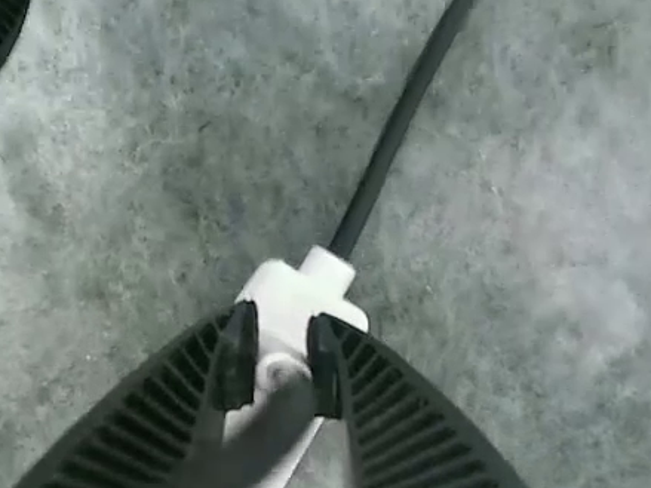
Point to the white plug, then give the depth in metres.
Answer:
(292, 287), 0.148 metres

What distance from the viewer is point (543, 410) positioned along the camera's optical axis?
16.1 centimetres

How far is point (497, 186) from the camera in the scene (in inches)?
6.33

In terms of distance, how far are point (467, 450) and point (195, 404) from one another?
0.040 m

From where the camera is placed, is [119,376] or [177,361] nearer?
[177,361]

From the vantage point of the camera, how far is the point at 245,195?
0.528ft

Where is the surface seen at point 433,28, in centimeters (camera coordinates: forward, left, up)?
(16.1, -2.6, 5.2)

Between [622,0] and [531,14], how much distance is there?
22 mm

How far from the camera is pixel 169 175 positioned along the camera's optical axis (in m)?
0.161

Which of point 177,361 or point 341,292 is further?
point 341,292

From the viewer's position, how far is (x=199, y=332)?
113 mm

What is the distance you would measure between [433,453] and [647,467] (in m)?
0.095

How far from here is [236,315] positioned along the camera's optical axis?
12.0cm

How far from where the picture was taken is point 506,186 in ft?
0.528

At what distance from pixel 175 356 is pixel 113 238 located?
6.2 centimetres

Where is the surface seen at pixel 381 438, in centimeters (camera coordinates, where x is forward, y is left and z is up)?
(9.6, -0.8, -2.8)

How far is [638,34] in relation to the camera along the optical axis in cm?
16.2
